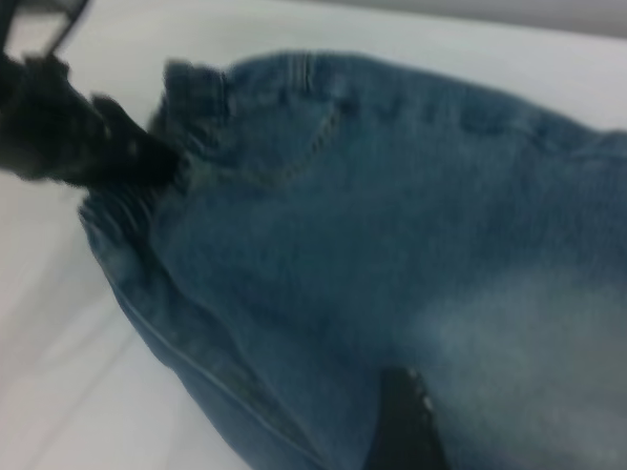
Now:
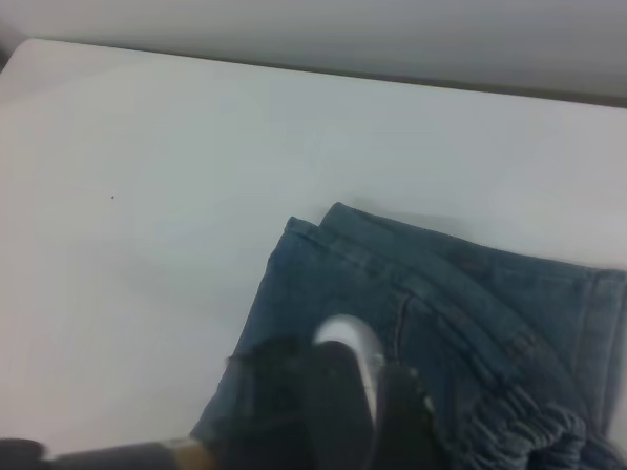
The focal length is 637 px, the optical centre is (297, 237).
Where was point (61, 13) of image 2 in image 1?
out of view
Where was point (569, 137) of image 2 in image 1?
out of view
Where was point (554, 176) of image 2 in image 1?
out of view
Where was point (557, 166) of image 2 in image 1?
out of view
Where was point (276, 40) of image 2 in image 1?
out of view
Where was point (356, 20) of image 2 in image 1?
out of view
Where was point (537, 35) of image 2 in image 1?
out of view
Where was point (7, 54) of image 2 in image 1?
out of view
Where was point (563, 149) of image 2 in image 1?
out of view
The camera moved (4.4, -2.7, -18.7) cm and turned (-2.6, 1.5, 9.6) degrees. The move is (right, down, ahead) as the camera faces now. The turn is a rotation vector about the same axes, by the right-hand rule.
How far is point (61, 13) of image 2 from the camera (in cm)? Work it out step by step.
Match in image 1: out of view, so can't triangulate
Depth by eye ≈ 73.6 cm
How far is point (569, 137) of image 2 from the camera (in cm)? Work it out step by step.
Match in image 1: out of view, so can't triangulate
Depth by eye ≈ 43.1 cm
